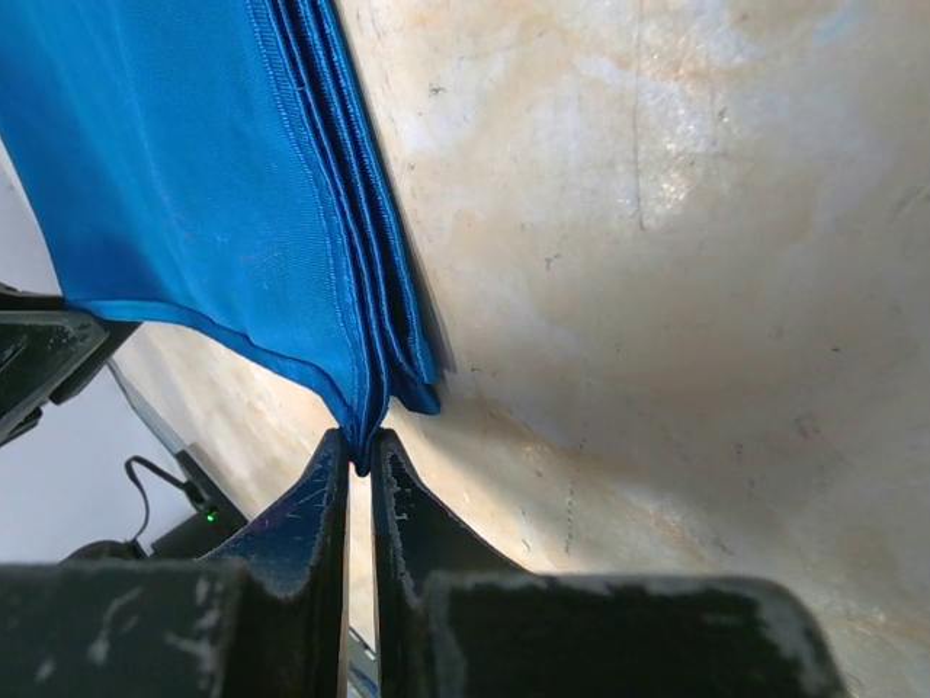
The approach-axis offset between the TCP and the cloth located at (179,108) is 0.07 m.
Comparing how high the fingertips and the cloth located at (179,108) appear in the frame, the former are lower.
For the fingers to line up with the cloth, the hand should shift 0.05 m left.
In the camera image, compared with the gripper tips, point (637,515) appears lower.
